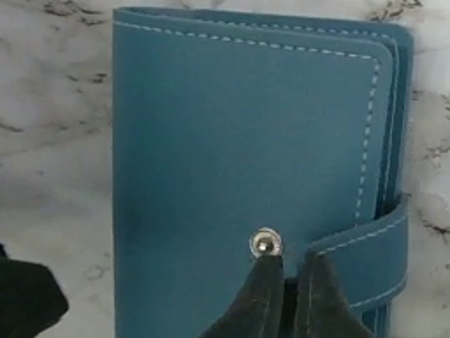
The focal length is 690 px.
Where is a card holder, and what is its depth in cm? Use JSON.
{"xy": [261, 124], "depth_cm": 16.7}
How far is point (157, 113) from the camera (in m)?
0.175
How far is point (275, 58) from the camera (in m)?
0.161
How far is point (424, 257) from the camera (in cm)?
19.0
